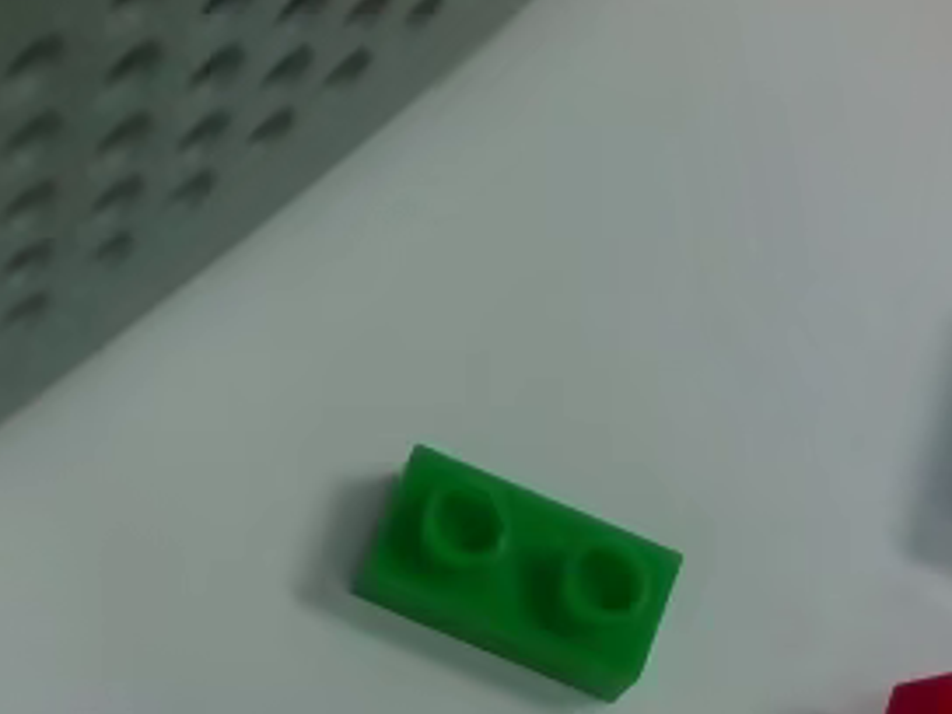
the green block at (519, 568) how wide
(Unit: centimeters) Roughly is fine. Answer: 2 centimeters
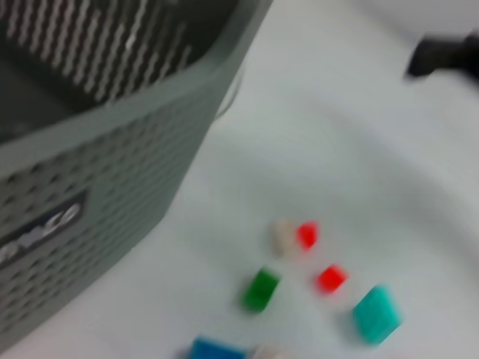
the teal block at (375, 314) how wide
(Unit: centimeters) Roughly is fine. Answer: 4 centimeters
